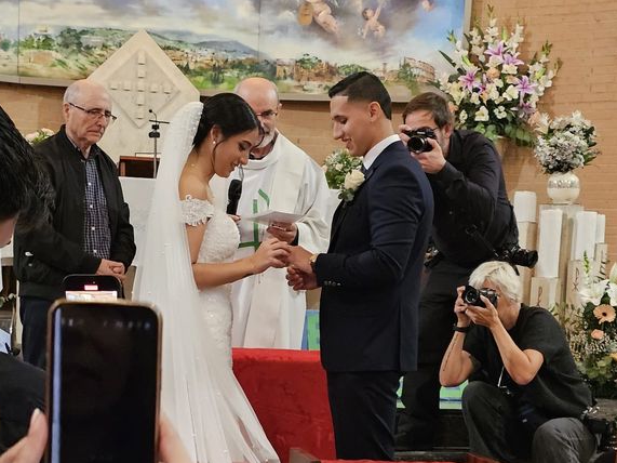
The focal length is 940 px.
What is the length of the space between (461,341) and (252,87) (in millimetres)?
1728

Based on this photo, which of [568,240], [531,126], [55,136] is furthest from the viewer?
[531,126]

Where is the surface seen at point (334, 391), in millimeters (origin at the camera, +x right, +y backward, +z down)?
(93, -3377, 574)

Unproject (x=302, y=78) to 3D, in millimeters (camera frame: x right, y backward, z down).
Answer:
(-61, -8938, -1452)

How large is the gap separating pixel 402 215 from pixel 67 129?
1.83m

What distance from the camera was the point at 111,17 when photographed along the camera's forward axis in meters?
8.67

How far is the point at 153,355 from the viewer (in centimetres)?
73

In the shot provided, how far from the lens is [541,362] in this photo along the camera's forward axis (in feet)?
13.1

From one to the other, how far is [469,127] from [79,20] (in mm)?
3679

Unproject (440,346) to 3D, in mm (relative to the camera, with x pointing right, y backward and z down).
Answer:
(640, -4555, 559)

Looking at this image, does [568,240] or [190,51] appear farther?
[190,51]

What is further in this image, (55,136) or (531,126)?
(531,126)

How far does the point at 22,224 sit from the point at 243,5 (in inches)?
311

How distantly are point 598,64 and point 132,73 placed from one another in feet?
13.3

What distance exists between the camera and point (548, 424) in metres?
3.94

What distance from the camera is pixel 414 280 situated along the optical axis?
342cm

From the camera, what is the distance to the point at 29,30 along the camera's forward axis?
27.8 ft

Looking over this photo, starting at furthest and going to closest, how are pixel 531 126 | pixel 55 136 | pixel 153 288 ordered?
pixel 531 126
pixel 55 136
pixel 153 288

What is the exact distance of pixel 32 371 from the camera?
1.32m

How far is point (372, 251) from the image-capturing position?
128 inches

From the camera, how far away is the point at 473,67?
7.94 meters

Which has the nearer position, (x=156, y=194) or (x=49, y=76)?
(x=156, y=194)

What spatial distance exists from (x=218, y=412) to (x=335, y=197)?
289cm
